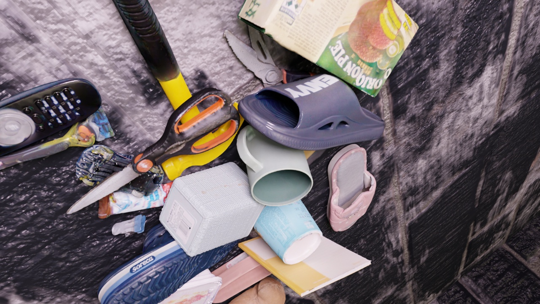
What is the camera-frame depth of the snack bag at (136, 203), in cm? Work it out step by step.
Opposite edges: (98, 206), (169, 192)
Actual size across the line of sight ≈ 9.7 cm
Apparent size = √((169 - 98)² + (206 - 192)²) = 72 px
Focal length ≈ 390 px
Depth = focal length · actual size / apparent size = 390 · 9.7 / 72 = 52.5 cm
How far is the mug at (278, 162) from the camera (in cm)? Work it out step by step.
Opposite edges: (250, 125), (275, 205)
Actual size across the line of sight ≈ 11.5 cm
Apparent size = √((275 - 250)² + (205 - 125)²) = 84 px
Depth = focal length · actual size / apparent size = 390 · 11.5 / 84 = 53.4 cm
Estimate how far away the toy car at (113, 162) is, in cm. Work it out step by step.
Opposite edges: (78, 158), (158, 187)
Actual size across the line of sight ≈ 10.4 cm
Apparent size = √((158 - 78)² + (187 - 158)²) = 85 px
Depth = focal length · actual size / apparent size = 390 · 10.4 / 85 = 47.7 cm
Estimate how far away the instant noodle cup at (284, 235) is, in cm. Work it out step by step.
Opposite edges: (266, 206), (303, 260)
Actual size across the line of sight ≈ 11.3 cm
Apparent size = √((303 - 266)² + (260 - 206)²) = 65 px
Depth = focal length · actual size / apparent size = 390 · 11.3 / 65 = 67.8 cm
